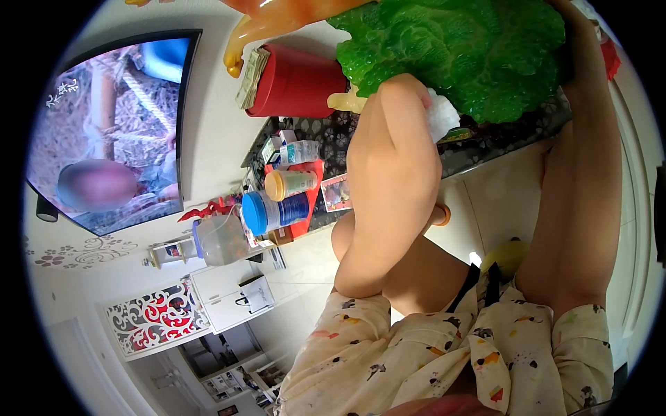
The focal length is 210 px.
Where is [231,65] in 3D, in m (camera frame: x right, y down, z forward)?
(-0.099, -0.128, 0.126)

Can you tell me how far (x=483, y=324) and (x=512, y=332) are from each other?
0.047 m

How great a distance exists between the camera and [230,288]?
2.032 metres

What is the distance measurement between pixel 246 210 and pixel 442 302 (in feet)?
1.855

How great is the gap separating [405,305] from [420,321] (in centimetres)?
11.8

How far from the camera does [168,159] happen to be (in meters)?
0.488

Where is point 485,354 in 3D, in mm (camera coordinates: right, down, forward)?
(151, 152, 162)

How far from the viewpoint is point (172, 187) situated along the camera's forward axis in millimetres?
662

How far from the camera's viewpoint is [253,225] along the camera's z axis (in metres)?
0.553

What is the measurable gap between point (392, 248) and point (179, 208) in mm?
1183

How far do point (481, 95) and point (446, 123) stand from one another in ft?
0.159

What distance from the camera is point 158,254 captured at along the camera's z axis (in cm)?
163.7

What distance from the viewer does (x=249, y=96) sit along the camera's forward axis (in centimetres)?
36.7

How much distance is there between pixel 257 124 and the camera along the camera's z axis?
0.672 m

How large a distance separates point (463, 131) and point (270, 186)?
1.466 ft

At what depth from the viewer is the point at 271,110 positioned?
14.74 inches

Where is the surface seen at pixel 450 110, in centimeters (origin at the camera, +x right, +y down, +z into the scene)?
(6.6, -6.9, 11.4)

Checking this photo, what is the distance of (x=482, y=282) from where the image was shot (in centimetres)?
40.4
